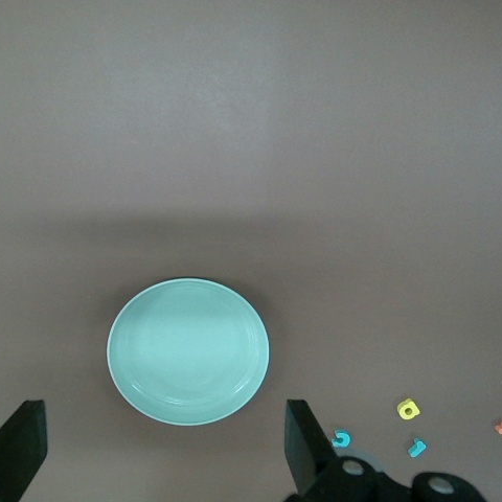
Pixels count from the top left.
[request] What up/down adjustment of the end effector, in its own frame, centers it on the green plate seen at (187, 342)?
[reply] down by 3.1 inches
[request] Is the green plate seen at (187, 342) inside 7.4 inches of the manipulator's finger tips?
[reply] no
